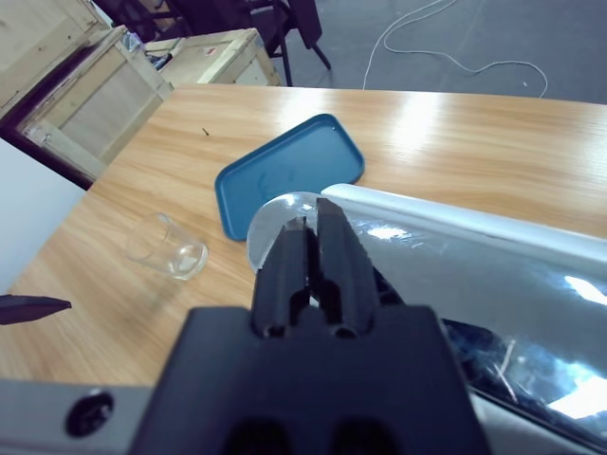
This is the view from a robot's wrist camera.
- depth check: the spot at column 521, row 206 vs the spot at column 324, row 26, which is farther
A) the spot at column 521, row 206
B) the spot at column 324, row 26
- B
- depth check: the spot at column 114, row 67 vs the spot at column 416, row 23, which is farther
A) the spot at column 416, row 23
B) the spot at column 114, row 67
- A
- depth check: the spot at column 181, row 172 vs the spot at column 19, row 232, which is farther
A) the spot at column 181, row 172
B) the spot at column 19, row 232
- B
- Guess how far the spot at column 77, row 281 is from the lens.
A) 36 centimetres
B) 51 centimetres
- B
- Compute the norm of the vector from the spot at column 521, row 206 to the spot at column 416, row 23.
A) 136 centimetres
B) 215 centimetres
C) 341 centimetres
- B
